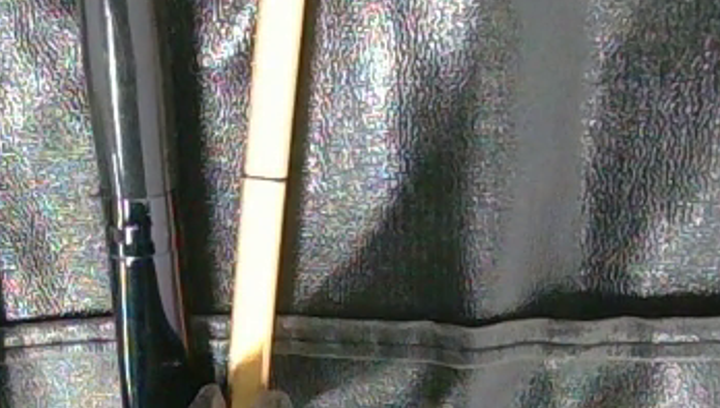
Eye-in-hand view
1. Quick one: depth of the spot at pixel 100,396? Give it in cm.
14.2 centimeters
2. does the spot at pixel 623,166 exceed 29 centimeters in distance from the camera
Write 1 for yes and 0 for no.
0
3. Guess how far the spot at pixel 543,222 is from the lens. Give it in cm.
13.3 centimeters
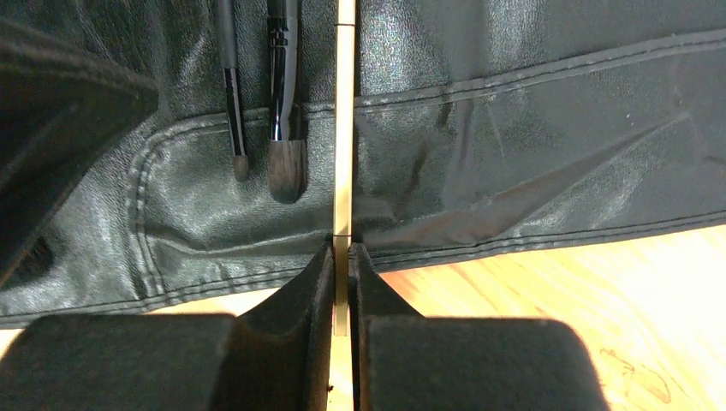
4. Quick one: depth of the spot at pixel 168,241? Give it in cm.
15.0 centimeters
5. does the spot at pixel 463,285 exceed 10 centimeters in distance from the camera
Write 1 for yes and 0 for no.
1
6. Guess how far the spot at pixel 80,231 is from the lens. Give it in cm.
14.7 centimeters
